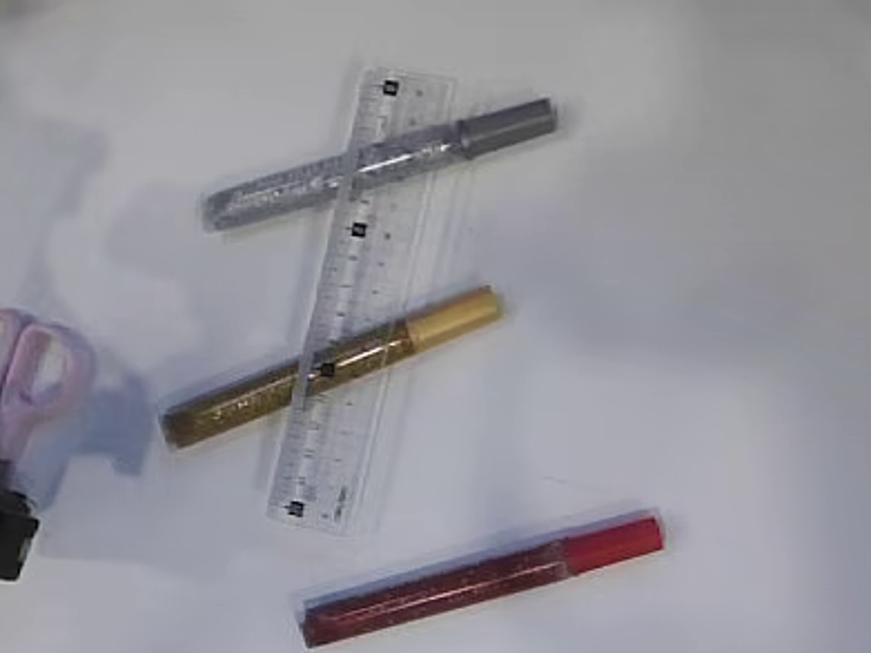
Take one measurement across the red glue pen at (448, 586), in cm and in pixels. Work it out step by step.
Real size ≈ 13.1 cm
Edges: (298, 627), (662, 529)
Size in pixels = √((662 - 298)² + (627 - 529)²) = 377 px
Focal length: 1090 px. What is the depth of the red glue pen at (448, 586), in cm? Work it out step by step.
Depth = focal length · real size / size in pixels = 1090 · 13.1 / 377 = 37.9 cm
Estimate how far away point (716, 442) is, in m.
0.373
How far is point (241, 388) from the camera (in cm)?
39.5
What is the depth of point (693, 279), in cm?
37.5
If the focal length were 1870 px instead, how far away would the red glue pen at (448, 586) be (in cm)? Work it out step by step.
Depth = focal length · real size / size in pixels = 1870 · 13.1 / 377 = 65.0 cm
